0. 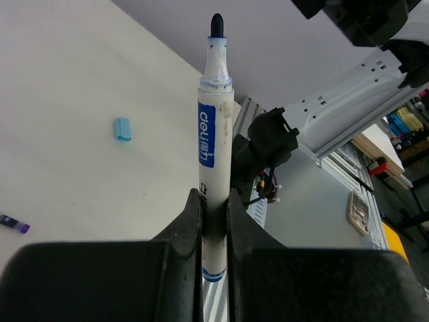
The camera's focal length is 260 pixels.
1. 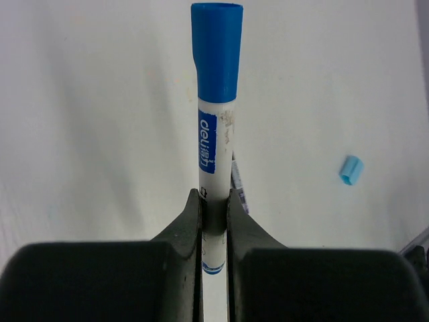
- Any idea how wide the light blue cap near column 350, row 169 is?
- Around 1.1 inches across.
